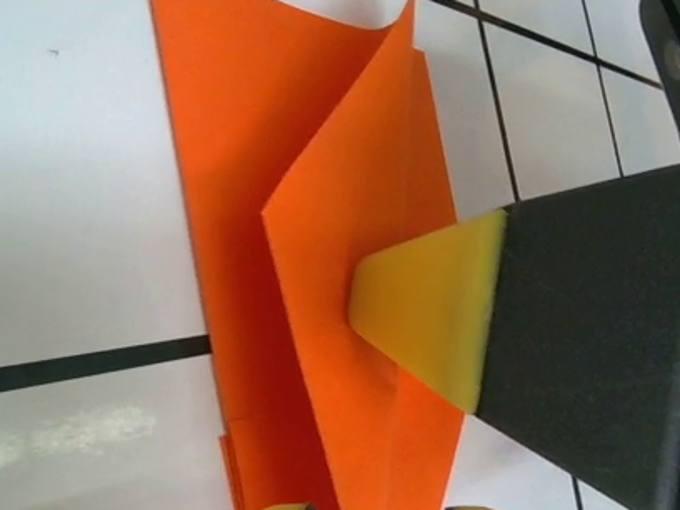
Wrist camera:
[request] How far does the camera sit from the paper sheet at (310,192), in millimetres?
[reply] 142
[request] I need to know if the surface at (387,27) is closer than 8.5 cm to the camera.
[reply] No.
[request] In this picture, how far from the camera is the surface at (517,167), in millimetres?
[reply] 236
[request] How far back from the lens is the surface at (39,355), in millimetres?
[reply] 111
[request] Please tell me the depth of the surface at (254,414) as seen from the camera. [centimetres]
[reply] 13.6
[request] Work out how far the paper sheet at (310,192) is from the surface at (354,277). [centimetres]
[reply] 2.0
